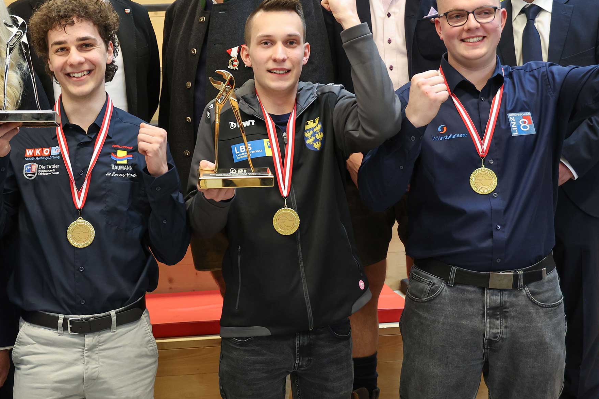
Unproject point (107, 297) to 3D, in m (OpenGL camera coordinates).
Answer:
(-0.49, -0.25, -1.89)

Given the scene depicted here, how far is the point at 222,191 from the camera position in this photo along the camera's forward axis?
1.84 m

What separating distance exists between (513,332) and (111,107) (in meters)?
1.23

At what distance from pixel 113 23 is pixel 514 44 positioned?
1320 mm

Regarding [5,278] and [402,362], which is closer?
[5,278]

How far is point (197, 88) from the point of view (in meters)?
2.47

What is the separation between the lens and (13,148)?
1.93 metres

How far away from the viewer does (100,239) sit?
1.90m

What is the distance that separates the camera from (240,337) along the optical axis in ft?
6.49

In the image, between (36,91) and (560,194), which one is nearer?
(36,91)

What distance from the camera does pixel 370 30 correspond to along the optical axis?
2410 millimetres

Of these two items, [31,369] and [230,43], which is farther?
[230,43]

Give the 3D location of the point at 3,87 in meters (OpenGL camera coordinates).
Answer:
(-0.87, 0.33, -2.10)

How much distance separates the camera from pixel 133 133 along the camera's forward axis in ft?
6.54

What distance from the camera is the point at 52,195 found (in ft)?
6.21

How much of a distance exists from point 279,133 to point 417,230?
464mm

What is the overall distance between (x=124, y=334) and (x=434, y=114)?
96 centimetres

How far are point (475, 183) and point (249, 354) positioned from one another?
2.45ft

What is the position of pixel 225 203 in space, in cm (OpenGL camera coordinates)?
(-19, -1, -187)

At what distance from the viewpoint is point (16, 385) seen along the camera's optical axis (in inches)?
74.0

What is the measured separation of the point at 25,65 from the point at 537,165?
148cm
